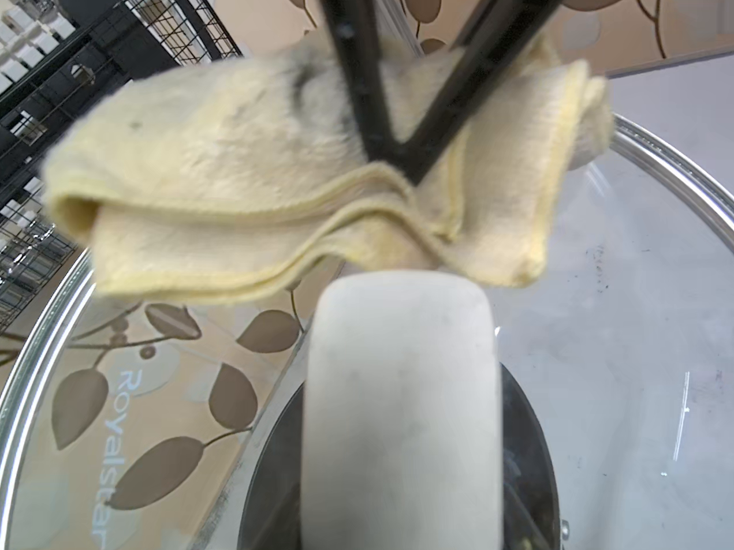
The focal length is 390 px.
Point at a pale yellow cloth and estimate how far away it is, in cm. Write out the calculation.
Pixel: (211, 179)
Edge pixels: (45, 181), (603, 149)
Apparent size = √((603 − 45)² + (181 − 149)²) = 559 px
True size ≈ 16.8 cm
Depth = focal length × true size / apparent size = 390 × 16.8 / 559 = 11.7 cm
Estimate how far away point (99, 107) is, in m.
0.117
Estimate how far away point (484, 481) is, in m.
0.071
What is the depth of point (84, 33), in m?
0.295
